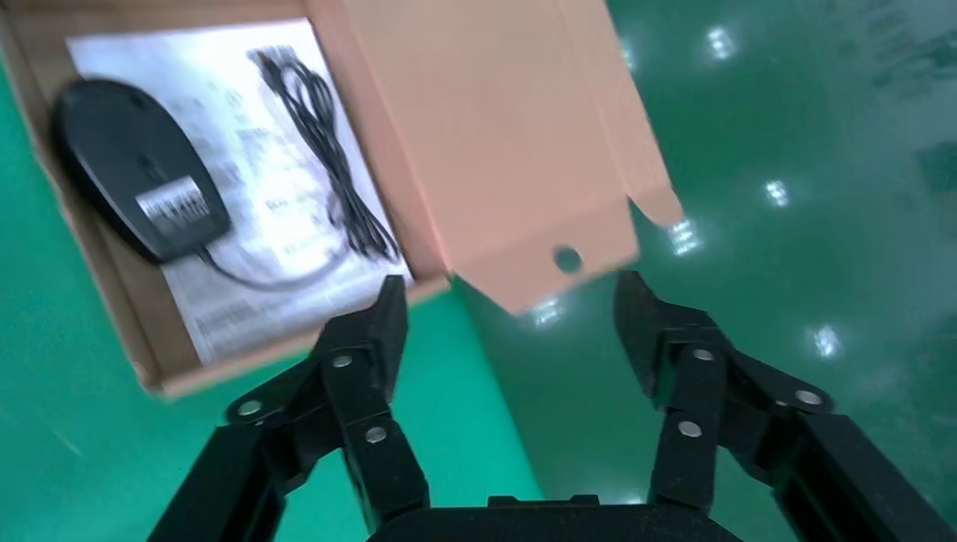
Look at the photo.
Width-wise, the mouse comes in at 2.4 inches.
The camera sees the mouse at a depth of 10.4 inches.
